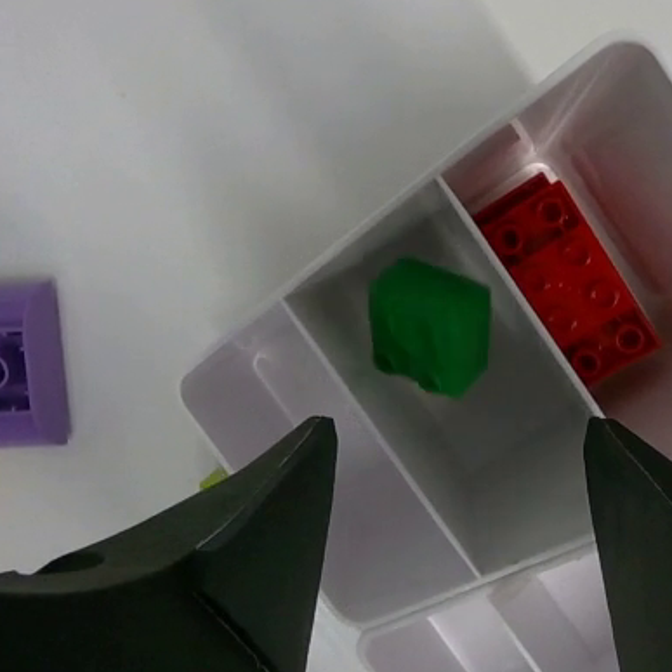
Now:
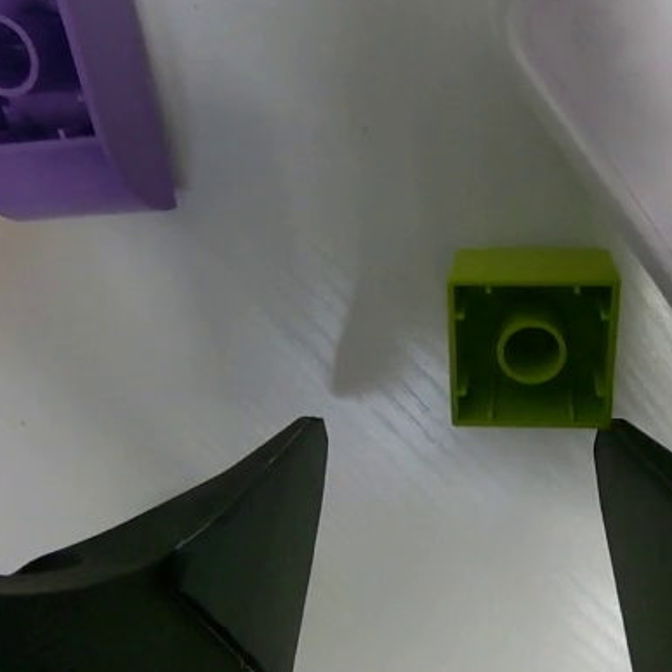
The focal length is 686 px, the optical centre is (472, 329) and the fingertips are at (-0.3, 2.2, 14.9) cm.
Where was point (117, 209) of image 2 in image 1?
[35, 444]
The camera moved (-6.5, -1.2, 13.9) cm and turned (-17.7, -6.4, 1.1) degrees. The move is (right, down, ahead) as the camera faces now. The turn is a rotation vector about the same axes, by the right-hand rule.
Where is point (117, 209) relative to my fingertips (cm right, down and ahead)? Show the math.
Same point in image 1: (35, 444)
Lens distortion: small, but there's too little parallax to triangulate reliably
Depth by eye ≈ 13.2 cm
Right of the camera = (x - centre x) * depth / focal length = (117 - 472) * 13.2 / 686 = -6.8 cm
Down from the camera = (y - centre y) * depth / focal length = (209 - 329) * 13.2 / 686 = -2.3 cm
Offset = (right, down, depth) - fingertips = (-6.8, -2.3, 13.2) - (-0.3, 2.2, 14.9) = (-6.5, -4.5, -1.7) cm
If I closed now, would that point be between the fingertips? no
